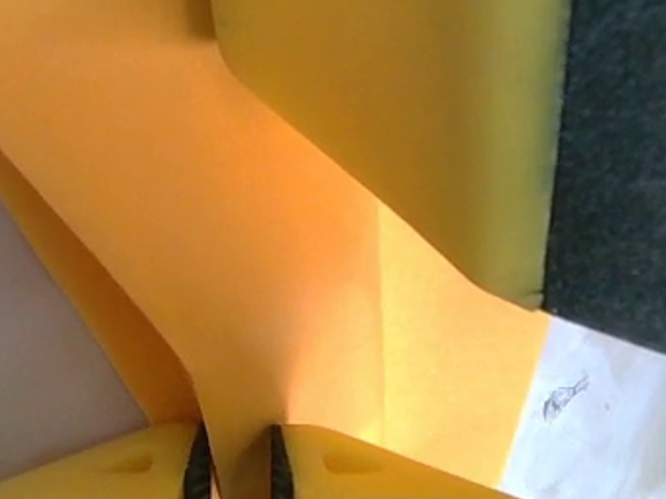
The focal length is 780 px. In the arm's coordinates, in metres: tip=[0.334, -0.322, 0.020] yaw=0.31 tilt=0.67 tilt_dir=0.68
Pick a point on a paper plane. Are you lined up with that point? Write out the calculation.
Paper plane: pixel (111, 93)
Spot straight below the gripper: (227, 448)
Offset right in the picture ≈ -0.015 m
Offset up in the picture ≈ 0.046 m
Picture right, in the arm's axes = (cos(yaw), sin(yaw)) = (cos(0.31), sin(0.31)) = (0.952, 0.305)
Picture up, in the arm's axes = (-sin(yaw), cos(yaw)) = (-0.305, 0.952)
Move = offset right × picture right + offset up × picture up = -0.015 × (0.952, 0.305) + 0.046 × (-0.305, 0.952) = (-0.028, 0.039) m
New position = tip + move = (0.334, -0.322) + (-0.028, 0.039) = (0.306, -0.283) m
Distance to move = √((-0.028)² + 0.039²) = 0.048 m
Lined up (within 0.02 m)? 0.048 ≥ 0.02, so no
